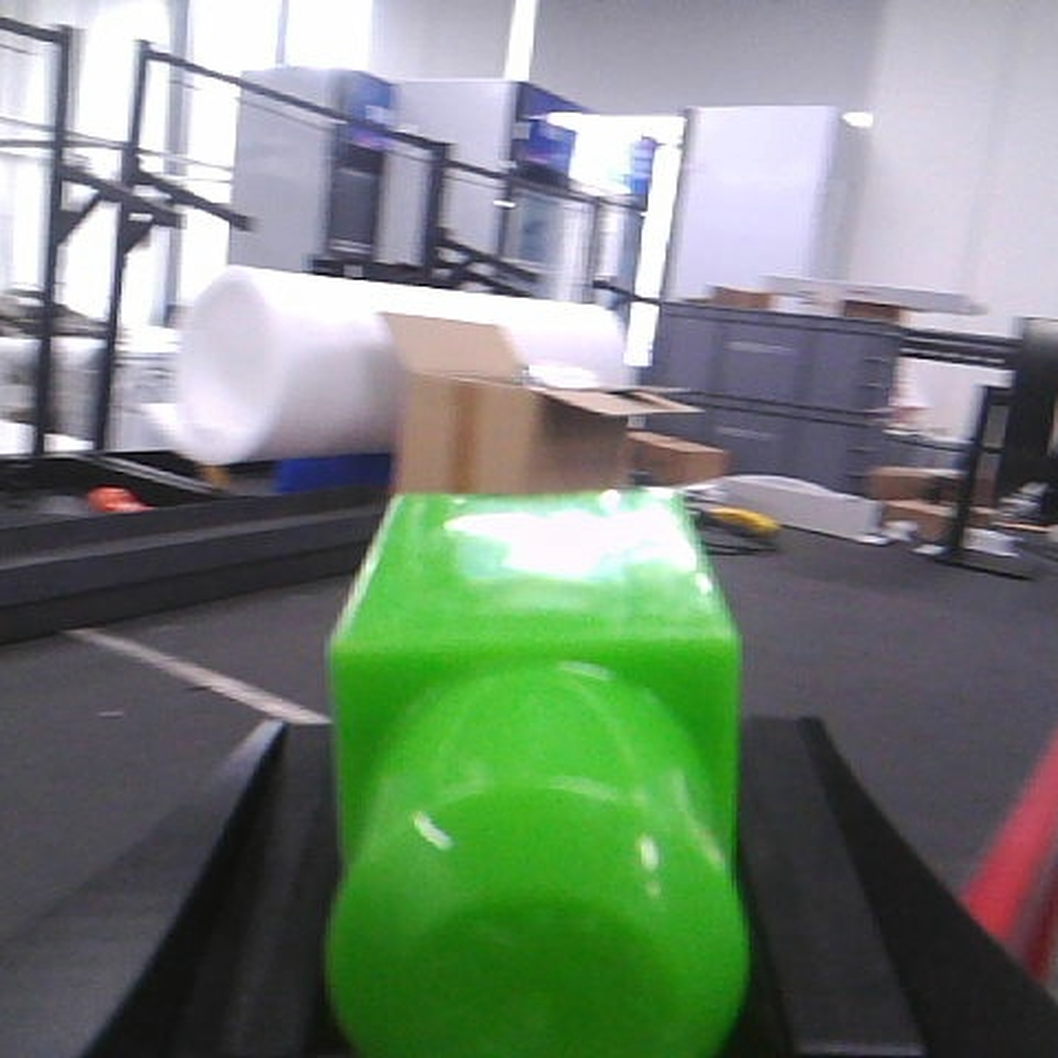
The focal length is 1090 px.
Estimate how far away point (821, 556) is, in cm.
199.9
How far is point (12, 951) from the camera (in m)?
0.084
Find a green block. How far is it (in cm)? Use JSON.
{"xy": [536, 772], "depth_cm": 8.8}
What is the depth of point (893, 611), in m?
1.632
